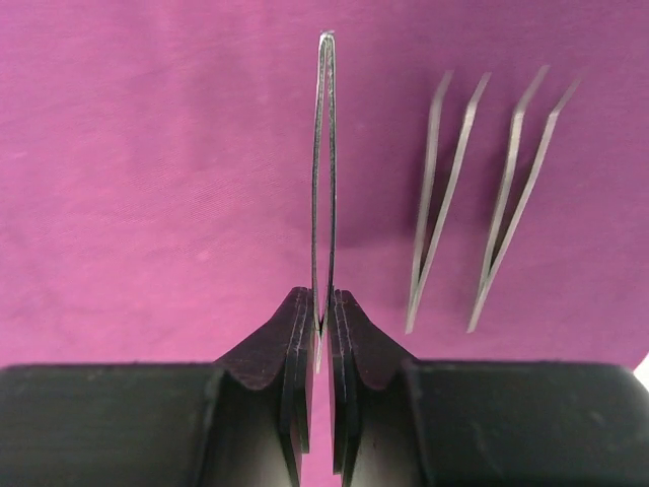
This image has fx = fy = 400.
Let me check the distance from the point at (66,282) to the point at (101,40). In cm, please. Around 11.7 cm
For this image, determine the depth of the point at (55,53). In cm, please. Around 12.4 cm
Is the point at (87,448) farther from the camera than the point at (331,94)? No
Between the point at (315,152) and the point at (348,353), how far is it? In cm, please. Around 7.6 cm
